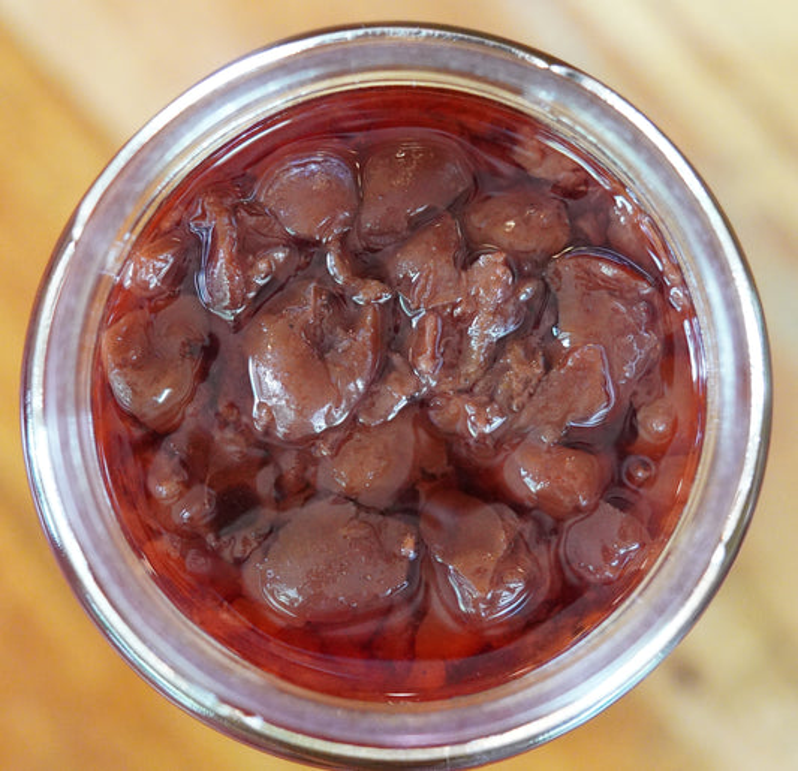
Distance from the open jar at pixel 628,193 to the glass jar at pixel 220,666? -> approximately 0.066 metres
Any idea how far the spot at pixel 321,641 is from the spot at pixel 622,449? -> approximately 0.038 metres
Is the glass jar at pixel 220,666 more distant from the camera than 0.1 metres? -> yes
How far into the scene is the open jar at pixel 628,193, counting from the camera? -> approximately 0.146 metres
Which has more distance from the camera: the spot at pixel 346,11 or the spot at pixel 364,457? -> the spot at pixel 346,11
